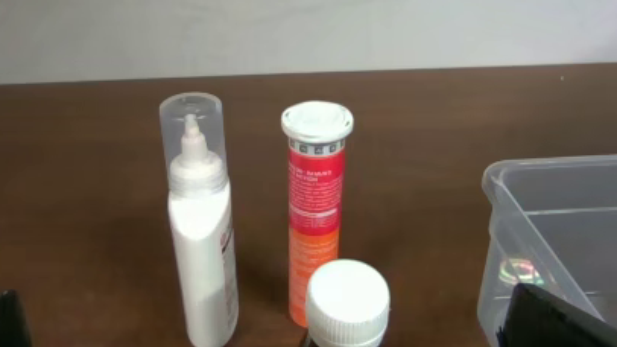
Reading the image from its top edge downward, does the dark bottle seen at 348,296 come after the white bottle seen at 199,197?
A) no B) yes
B
If a spotlight crossed the photo starting at the left edge, would it light the white bottle seen at 199,197 after or before lighting the centre?
A) after B) before
B
If rows were numbered upward starting from the bottom edge, which of the dark bottle seen at 348,296 or the white bottle seen at 199,197 would be in a lower-numbered row?
A) the white bottle B) the dark bottle
B
